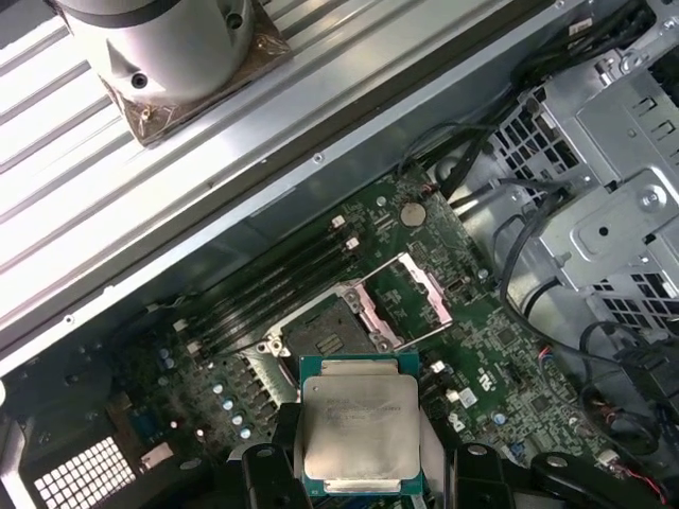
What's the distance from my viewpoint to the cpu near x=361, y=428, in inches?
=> I'd estimate 6.1 inches.
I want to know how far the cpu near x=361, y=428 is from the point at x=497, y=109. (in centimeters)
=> Roughly 28.7 centimeters in a straight line.
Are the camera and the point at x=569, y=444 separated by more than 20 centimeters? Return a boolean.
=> true
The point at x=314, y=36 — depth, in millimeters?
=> Close to 379 millimeters.
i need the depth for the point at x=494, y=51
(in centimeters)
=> It's roughly 19.9 centimeters from the lens.
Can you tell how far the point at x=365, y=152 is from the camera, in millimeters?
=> It's 259 millimeters away.
